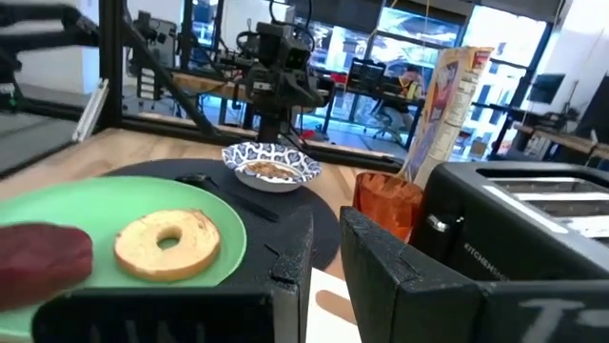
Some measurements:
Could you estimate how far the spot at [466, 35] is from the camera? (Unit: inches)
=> 164.6 inches.
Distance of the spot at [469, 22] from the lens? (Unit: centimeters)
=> 412.9 centimeters.
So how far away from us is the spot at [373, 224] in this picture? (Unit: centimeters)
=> 8.9 centimeters.
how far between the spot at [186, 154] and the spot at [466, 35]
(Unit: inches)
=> 184.9 inches.
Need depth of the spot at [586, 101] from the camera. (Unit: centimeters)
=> 357.8 centimeters.
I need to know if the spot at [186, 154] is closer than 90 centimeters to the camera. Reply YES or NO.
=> YES.
